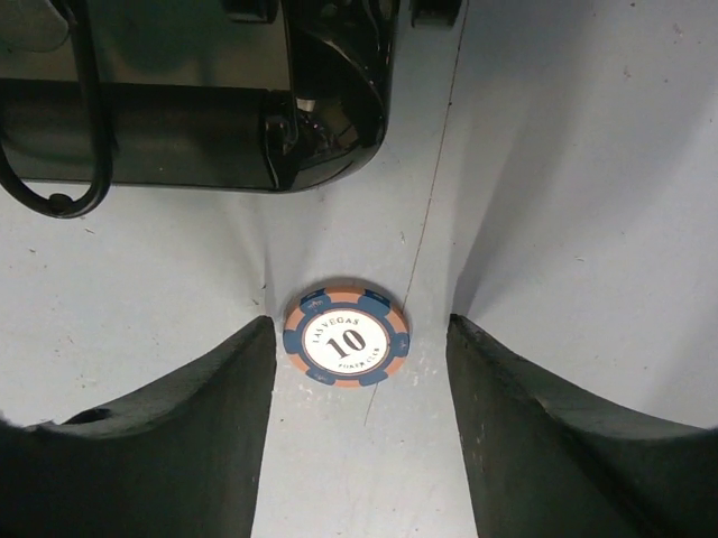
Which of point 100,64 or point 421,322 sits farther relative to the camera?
point 421,322

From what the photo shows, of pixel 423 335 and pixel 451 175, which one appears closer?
pixel 451 175

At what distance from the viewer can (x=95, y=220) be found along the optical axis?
0.137 meters

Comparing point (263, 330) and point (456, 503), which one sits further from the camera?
point (456, 503)

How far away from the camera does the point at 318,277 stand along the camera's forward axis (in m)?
0.144

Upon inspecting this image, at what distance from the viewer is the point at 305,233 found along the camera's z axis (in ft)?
0.446

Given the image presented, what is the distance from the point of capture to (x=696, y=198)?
124mm

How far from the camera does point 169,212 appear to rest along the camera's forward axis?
13.4 centimetres

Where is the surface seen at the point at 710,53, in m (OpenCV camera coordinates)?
(0.078, -0.048, 0.105)

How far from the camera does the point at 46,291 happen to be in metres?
0.152

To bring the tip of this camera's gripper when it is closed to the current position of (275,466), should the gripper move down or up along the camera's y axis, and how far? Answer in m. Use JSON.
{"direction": "down", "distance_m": 0.062}

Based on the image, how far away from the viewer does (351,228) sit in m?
0.134

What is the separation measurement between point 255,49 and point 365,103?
38mm

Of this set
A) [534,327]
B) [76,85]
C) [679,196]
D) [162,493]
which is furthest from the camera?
[534,327]

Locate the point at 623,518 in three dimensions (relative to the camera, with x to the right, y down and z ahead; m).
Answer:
(0.029, 0.027, 0.052)

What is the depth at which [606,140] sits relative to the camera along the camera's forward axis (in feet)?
0.384

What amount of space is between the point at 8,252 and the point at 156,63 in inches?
3.12

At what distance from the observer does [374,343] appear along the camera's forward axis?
15.5 centimetres

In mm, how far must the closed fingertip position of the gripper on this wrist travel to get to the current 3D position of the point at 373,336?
7

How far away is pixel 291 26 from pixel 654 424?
0.084 metres

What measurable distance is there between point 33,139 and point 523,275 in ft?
0.411

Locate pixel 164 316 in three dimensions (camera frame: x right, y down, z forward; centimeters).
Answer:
(-6.3, 1.5, 15.5)

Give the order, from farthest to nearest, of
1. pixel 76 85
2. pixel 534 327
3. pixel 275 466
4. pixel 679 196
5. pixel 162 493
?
1. pixel 275 466
2. pixel 534 327
3. pixel 679 196
4. pixel 76 85
5. pixel 162 493

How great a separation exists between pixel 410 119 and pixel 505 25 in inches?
1.13

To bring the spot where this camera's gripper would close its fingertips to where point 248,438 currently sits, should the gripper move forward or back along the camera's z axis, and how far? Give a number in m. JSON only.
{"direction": "back", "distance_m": 0.044}

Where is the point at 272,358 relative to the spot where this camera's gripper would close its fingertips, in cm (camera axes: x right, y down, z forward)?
(-2.5, 0.8, -1.1)

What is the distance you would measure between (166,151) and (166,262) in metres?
0.051
